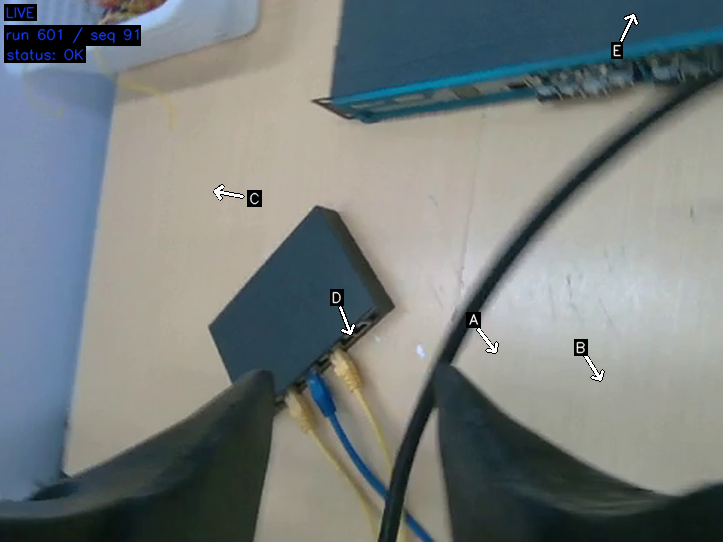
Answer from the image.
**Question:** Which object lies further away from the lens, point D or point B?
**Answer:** Point D

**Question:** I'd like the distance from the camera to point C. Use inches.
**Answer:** Roughly 22.7 inches

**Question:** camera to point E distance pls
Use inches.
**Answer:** Roughly 11.9 inches

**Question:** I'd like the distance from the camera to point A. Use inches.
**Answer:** Roughly 14.8 inches

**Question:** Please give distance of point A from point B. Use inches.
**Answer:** Roughly 2.7 inches

